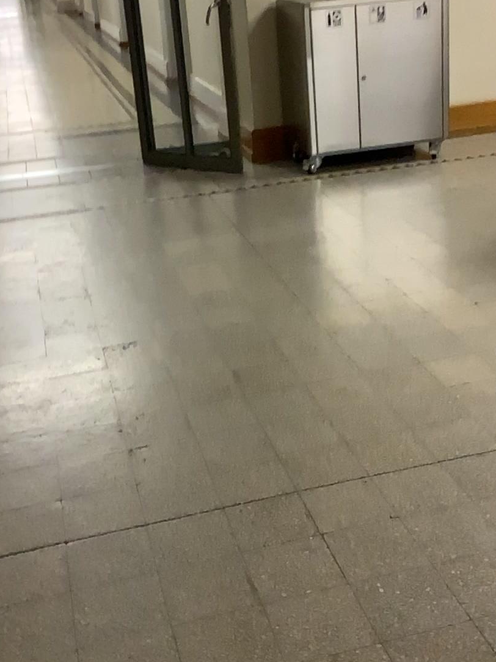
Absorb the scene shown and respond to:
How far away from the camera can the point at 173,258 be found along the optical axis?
4437 millimetres

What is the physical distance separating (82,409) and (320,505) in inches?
37.6

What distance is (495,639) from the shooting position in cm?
200

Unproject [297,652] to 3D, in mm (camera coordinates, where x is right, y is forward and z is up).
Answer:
(101, 2024, -646)

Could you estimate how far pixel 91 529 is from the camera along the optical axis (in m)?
2.51

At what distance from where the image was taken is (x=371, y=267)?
4.12 metres

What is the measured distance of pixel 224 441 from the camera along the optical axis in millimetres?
2868

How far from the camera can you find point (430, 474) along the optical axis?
259 cm

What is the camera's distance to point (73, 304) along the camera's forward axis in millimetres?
3986

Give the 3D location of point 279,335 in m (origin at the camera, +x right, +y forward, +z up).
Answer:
(0.11, 3.53, -0.02)

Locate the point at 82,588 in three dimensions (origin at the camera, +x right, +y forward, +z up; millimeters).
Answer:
(-376, 2280, -582)

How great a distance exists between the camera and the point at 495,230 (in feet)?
14.6

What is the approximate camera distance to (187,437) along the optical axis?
2.91 metres
